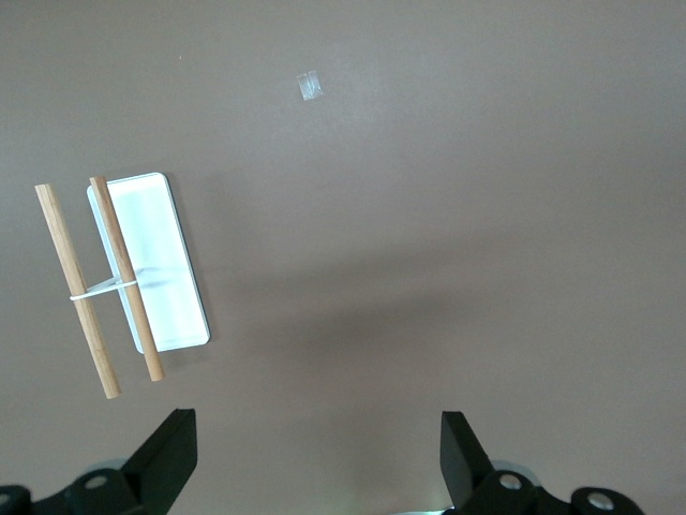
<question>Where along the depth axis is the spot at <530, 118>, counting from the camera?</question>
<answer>approx. 20.2 inches</answer>
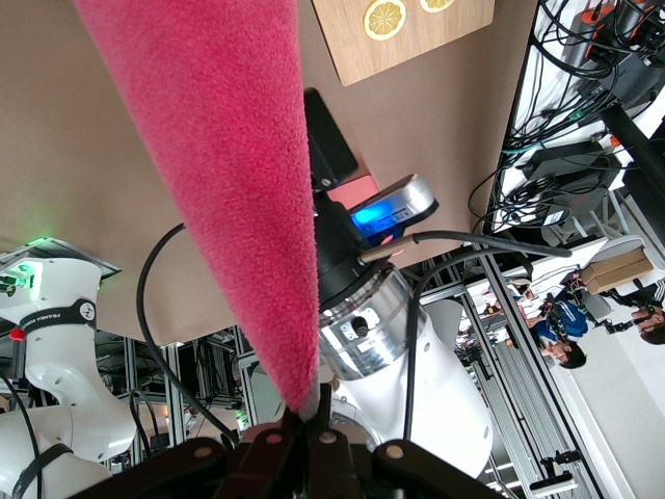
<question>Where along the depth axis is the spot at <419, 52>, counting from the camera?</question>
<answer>approx. 24.6 inches</answer>
